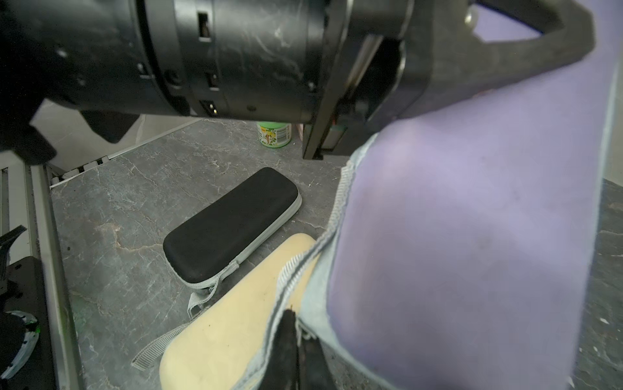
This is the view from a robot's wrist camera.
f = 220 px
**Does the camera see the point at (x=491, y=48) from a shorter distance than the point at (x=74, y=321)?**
yes

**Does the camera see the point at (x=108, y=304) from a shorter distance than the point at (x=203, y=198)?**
yes

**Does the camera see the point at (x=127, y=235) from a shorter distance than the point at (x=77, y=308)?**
no

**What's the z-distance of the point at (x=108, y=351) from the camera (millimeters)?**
about 218 millimeters

